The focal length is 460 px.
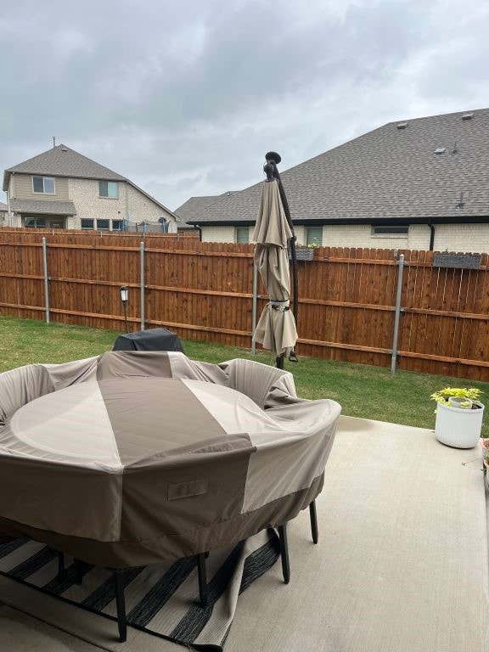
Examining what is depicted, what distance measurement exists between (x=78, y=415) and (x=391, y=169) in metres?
15.2

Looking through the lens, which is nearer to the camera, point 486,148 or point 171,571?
point 171,571

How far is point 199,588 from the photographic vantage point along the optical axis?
7.99 ft

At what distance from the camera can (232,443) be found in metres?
2.15

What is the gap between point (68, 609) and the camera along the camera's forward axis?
2420 mm

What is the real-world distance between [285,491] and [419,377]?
6061mm

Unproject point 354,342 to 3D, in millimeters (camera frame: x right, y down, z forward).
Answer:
(2041, 307, 8477)

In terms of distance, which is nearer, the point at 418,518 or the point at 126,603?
the point at 126,603

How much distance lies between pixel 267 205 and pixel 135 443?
3.70 metres

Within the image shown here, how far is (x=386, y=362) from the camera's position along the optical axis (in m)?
8.30

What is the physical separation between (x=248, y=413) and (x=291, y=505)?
636 mm

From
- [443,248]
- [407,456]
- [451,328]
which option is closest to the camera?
[407,456]

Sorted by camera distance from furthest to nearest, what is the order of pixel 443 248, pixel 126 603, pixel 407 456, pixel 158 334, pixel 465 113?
pixel 465 113 > pixel 443 248 > pixel 158 334 > pixel 407 456 > pixel 126 603

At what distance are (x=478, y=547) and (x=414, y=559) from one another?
19.6 inches

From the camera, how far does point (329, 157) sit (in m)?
17.6

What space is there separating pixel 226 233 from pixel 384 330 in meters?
10.0

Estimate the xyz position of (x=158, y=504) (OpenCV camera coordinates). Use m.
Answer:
(-0.36, 0.76, 1.93)

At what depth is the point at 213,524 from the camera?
2.10 meters

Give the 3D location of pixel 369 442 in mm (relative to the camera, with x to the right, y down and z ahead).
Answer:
(1304, 1215, 4754)

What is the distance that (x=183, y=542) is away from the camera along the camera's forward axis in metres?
2.05

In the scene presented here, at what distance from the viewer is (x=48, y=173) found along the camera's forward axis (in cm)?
3144

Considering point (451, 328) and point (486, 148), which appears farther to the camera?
point (486, 148)

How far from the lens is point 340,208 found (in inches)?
575
